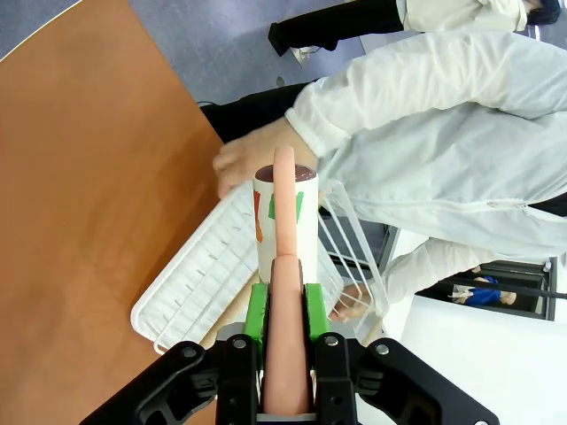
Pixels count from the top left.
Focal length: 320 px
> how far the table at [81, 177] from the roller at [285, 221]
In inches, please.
11.3
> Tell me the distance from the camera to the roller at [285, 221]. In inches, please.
6.3
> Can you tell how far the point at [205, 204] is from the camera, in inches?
18.9
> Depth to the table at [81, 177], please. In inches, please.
12.5
